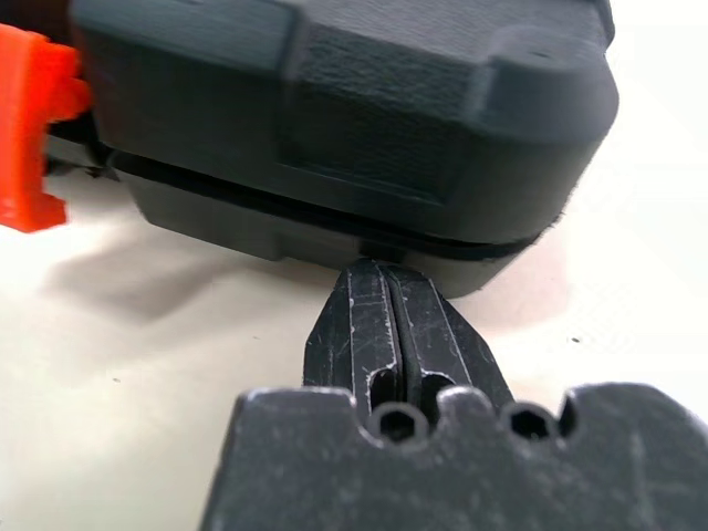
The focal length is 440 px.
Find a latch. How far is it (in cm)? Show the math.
Pixel: (35, 127)
Endpoints: (45, 37), (45, 229)
Span in the image = 229 - 37 = 192 px
Physical span ≈ 3.2 cm
Distance from the camera = focal length · physical span / span in the image = 440 · 3.2 / 192 = 7.3 cm
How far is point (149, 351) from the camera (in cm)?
9.9
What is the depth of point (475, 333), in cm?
7.2
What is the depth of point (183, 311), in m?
0.105
